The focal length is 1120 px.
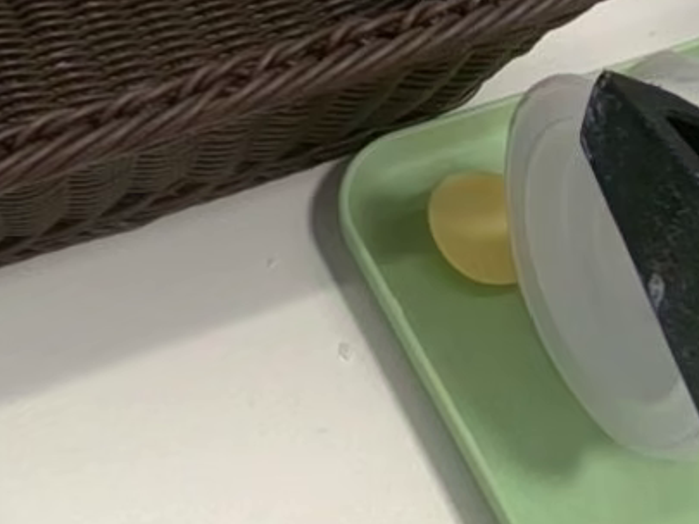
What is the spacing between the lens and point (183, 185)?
0.368m

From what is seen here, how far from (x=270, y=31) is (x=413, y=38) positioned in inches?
4.91

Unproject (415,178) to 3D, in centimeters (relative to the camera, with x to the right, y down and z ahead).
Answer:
(2.1, -3.0, 40.3)

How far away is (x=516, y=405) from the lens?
36.1 centimetres

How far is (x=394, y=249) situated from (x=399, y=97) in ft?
0.170

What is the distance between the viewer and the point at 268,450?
34.7 cm

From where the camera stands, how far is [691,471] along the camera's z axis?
0.357 m

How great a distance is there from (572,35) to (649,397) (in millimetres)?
174

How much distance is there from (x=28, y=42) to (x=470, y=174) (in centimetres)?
17.1

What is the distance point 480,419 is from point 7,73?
206 millimetres

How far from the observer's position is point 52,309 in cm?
36.5

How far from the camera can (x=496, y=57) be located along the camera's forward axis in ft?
1.186

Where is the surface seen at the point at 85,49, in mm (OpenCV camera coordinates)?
(-100, -81, 412)

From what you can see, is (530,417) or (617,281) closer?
(617,281)

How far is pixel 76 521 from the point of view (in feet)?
1.074

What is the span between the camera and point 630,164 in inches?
4.83

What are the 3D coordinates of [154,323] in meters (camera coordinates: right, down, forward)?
(-0.064, 0.020, 0.366)

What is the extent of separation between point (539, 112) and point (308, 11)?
131 millimetres

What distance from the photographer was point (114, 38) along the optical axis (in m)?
0.417
